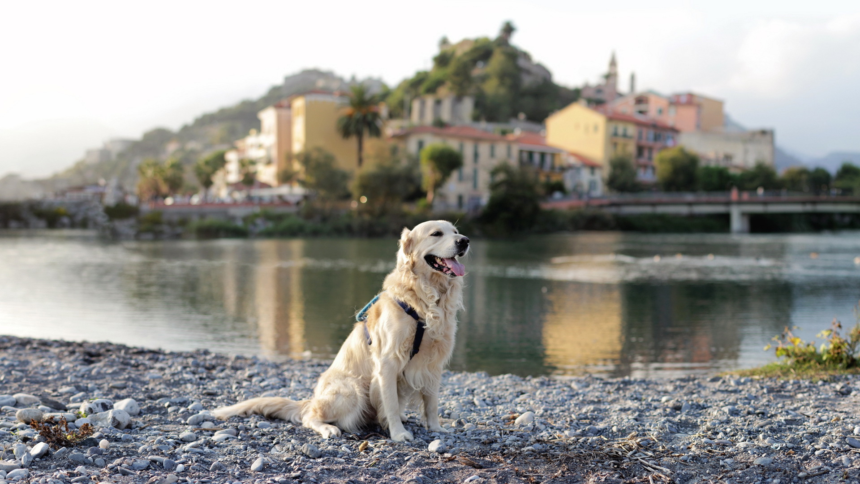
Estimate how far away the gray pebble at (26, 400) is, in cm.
552.3
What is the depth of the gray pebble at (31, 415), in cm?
484.8
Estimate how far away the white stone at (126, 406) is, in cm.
535.9
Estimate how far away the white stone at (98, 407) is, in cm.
525.4
